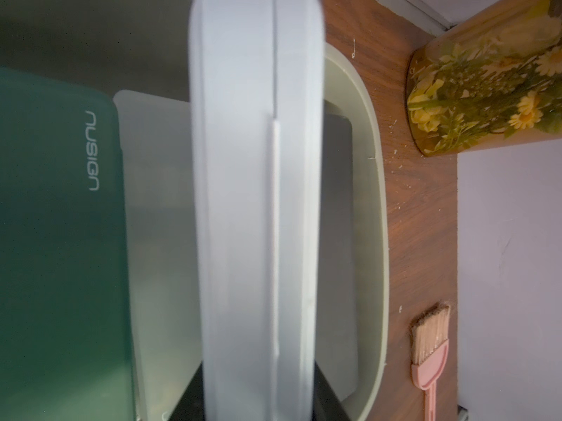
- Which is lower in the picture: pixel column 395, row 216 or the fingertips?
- the fingertips
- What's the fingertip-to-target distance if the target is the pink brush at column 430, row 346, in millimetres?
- 434 mm
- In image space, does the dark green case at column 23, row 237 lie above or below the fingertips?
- above
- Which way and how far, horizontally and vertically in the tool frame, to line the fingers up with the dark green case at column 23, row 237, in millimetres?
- 84 mm to the left, 46 mm up
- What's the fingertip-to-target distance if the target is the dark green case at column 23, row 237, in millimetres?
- 96 mm
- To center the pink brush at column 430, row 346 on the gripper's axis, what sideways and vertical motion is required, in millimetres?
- 285 mm to the right, 260 mm down
